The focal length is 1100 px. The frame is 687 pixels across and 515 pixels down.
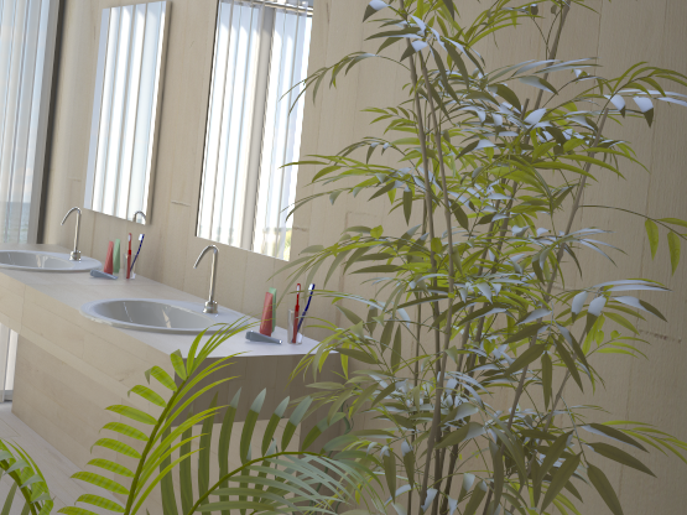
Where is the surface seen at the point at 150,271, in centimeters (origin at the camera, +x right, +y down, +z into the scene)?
(-74, 5, 425)

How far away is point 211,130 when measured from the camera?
153 inches

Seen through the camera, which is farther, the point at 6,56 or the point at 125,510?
the point at 6,56

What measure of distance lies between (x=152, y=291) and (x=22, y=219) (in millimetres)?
1468

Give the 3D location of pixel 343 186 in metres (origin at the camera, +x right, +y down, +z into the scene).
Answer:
(0.00, -0.21, 3.18)

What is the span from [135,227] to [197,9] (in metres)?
0.93

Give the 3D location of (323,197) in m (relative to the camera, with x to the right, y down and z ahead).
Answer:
(-0.06, -0.18, 3.26)

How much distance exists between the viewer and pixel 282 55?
137 inches

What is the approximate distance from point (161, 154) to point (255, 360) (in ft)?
4.85

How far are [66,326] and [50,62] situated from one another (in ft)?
6.45

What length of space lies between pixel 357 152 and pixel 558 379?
0.98 m

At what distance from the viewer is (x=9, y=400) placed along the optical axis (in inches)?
208

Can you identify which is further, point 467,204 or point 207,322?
point 207,322

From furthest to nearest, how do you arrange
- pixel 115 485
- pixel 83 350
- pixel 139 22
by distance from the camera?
pixel 139 22 > pixel 83 350 > pixel 115 485

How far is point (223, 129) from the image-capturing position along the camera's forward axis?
12.5 feet

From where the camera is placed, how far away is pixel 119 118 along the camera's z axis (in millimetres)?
4495

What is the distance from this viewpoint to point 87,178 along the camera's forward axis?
476 centimetres

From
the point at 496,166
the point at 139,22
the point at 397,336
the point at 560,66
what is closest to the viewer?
the point at 560,66

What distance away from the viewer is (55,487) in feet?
13.6

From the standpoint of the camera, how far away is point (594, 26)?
2.38 meters

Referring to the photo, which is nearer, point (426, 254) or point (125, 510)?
point (125, 510)

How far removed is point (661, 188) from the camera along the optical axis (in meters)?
2.22

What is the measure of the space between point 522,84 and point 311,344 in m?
1.05
